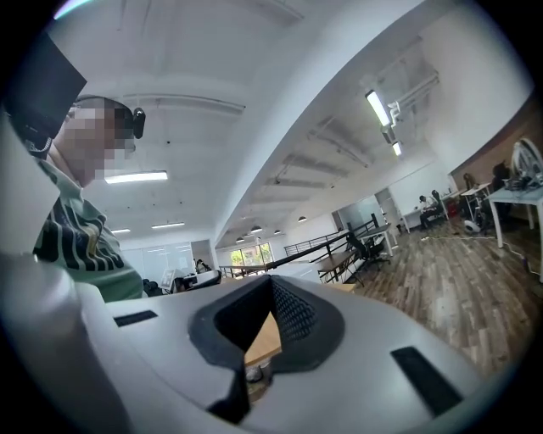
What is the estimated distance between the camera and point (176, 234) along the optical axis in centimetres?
486.5

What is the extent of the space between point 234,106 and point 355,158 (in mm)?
4409

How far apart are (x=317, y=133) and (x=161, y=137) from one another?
3317 millimetres

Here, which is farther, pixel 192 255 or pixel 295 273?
pixel 192 255

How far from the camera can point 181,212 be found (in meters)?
4.989

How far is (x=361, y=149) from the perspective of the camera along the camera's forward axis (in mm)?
3655

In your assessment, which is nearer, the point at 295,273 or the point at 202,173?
the point at 295,273

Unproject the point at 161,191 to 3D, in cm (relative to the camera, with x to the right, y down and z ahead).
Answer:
(-350.0, -78.2, 332.3)

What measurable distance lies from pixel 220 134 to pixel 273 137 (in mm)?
1755

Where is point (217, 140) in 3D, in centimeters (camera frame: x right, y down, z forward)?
(-115.5, -161.9, 240.7)

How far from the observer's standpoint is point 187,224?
5.237 m

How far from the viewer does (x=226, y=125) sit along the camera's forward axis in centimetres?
212.2

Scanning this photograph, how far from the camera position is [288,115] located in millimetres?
996

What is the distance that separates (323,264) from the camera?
2.043 m

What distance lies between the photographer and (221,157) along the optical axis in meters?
2.926

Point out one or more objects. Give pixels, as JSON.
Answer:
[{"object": "railing", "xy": [339, 236]}]

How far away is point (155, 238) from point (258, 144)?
585.5cm

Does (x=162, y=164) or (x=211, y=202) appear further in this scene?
(x=211, y=202)
